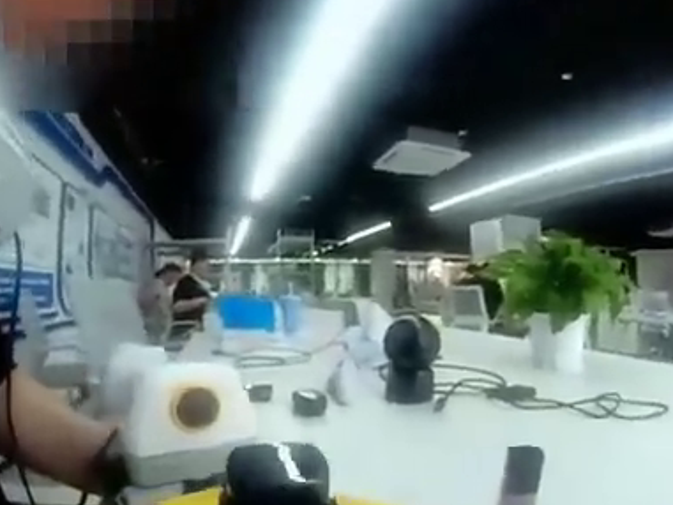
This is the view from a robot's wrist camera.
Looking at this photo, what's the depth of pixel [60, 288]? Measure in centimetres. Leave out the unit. 217.1
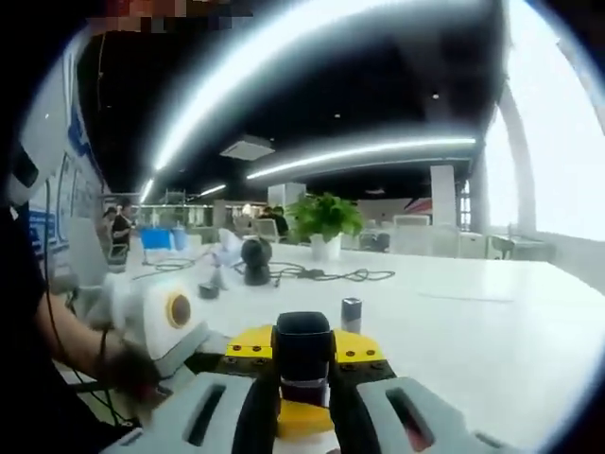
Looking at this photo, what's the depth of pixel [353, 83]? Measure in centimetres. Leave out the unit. 191.8
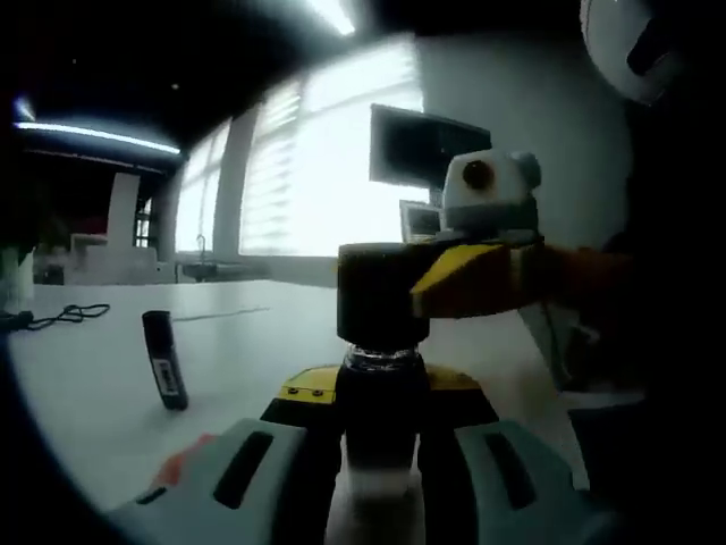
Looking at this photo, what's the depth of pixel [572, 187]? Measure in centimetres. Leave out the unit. 85.2
